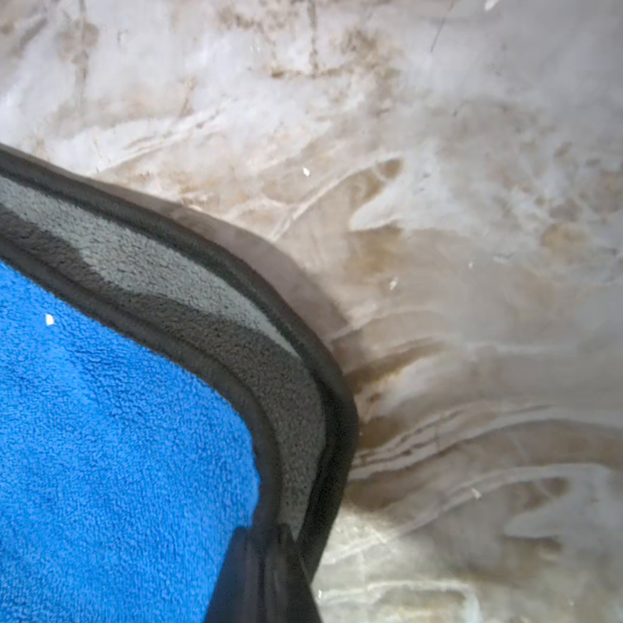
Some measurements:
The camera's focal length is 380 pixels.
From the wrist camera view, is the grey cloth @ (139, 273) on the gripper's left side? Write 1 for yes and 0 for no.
1
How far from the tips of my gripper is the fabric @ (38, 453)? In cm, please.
Something like 9.8 cm.
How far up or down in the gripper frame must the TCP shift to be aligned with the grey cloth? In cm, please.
4.7 cm up relative to the gripper axis.
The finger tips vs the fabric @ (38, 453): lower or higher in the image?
The finger tips are lower in the image.
